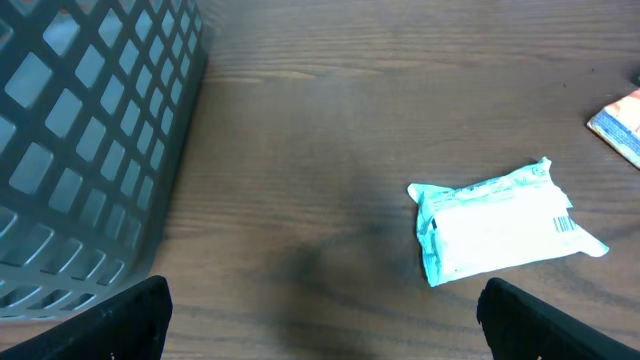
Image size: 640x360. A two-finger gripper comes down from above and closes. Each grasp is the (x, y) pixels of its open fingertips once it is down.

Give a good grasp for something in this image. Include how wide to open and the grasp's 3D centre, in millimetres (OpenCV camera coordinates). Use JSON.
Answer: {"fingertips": [[469, 184], [533, 273]], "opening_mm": 81, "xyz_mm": [138, 36, 254]}

